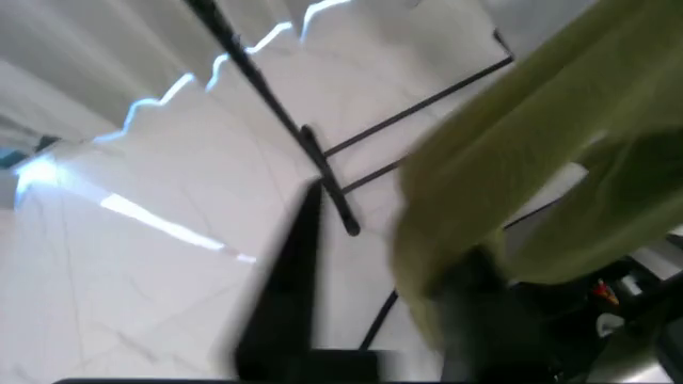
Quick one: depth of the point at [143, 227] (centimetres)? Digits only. 121.3
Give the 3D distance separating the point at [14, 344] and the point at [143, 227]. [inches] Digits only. 22.9
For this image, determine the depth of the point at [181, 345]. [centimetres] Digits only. 105.1
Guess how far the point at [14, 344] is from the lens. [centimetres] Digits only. 116.8
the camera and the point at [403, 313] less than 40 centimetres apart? No.
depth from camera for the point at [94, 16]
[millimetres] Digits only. 1026
